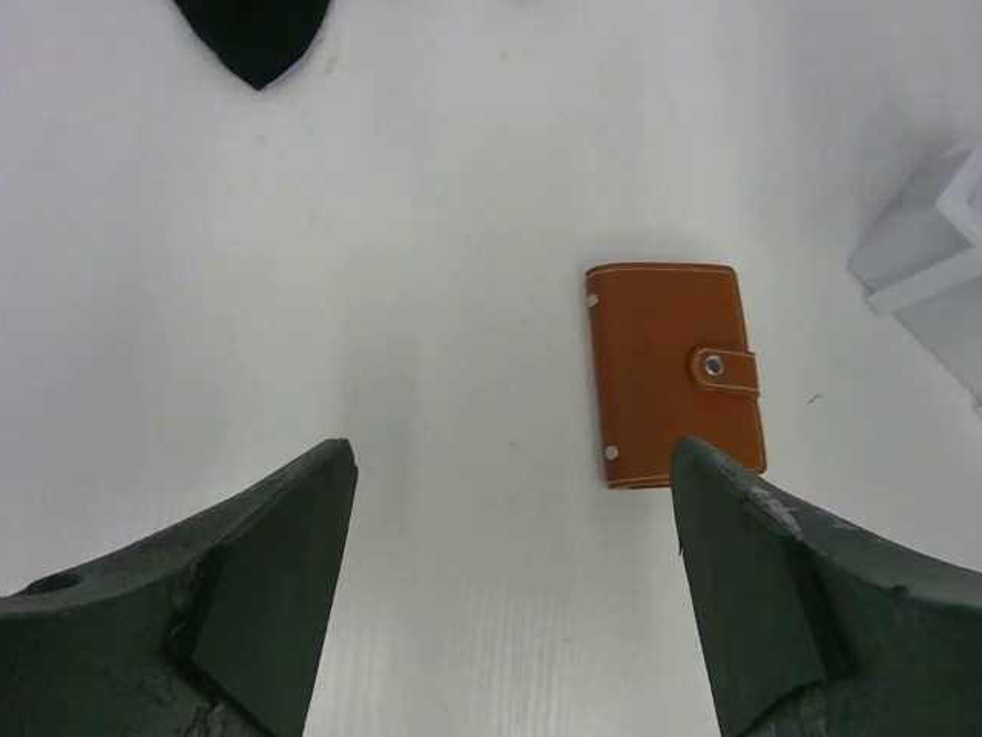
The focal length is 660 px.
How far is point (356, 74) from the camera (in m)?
0.326
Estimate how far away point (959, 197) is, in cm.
30.7
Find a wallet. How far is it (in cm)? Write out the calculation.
Location: (669, 341)
Edge pixels: (596, 379), (755, 363)
Span in pixels = sqrt((755 - 596)^2 + (379 - 363)^2) = 160 px
Physical span ≈ 7.8 cm
Depth = focal length * physical span / span in pixels = 660 * 7.8 / 160 = 32.2 cm
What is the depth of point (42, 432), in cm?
25.2
